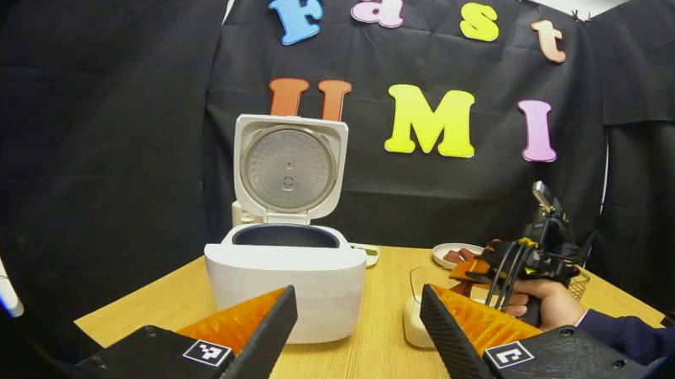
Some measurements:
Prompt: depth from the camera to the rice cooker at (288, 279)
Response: 11.7 inches

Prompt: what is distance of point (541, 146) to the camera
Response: 31.2 inches

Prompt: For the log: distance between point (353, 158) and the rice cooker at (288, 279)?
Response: 27.7 inches

